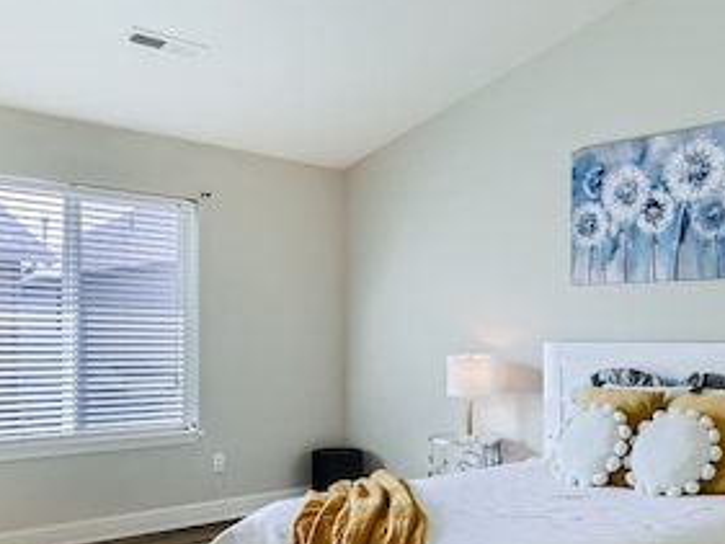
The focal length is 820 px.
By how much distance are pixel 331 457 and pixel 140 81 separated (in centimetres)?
266

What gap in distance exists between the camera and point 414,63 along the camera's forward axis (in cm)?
478

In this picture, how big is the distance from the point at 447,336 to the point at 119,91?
2395 mm

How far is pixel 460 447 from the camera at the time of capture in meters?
4.91

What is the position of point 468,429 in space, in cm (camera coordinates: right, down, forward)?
(67, 99, 499)

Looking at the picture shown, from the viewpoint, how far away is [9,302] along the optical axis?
15.8ft

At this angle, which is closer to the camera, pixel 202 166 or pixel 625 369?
pixel 625 369

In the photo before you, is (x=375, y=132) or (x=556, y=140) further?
(x=375, y=132)

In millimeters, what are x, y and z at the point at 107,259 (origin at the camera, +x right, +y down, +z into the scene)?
(-1512, -53, 5156)

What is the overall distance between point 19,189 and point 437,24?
8.21 feet

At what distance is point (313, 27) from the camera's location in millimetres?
4288

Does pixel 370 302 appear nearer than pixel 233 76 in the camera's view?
No

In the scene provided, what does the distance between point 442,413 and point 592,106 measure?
215 centimetres

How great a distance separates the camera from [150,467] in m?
5.20

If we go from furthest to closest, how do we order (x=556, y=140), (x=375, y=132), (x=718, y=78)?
(x=375, y=132) > (x=556, y=140) > (x=718, y=78)

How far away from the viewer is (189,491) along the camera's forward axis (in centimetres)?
534

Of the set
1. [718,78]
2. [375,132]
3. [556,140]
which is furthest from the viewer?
[375,132]

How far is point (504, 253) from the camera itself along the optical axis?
5.01 meters

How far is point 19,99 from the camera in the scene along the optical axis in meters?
4.78

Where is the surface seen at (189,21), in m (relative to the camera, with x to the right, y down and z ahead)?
(-0.79, -1.16, 4.15)

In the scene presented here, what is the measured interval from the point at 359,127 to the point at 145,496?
108 inches

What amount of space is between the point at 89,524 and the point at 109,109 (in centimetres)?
243

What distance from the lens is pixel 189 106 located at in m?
5.02
